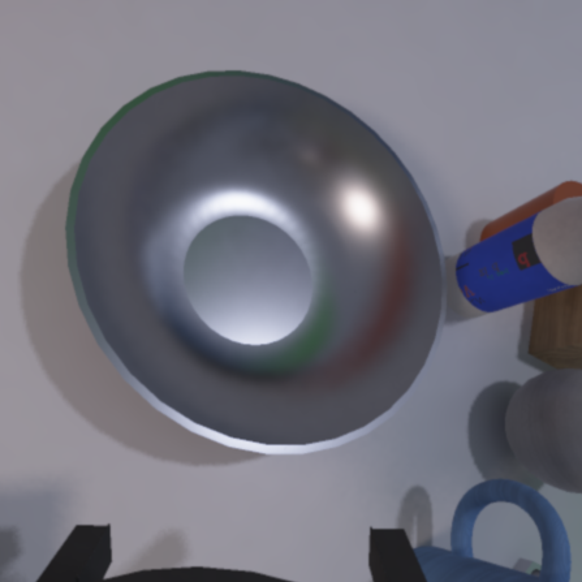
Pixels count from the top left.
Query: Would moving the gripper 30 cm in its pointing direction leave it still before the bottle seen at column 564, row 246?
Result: no
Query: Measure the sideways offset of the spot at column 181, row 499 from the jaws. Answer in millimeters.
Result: left 32 mm
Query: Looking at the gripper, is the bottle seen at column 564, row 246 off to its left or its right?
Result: right
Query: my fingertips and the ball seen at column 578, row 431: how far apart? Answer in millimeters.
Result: roughly 189 mm
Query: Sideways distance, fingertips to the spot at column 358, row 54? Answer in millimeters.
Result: right 65 mm
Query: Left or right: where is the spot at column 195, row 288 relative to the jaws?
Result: left
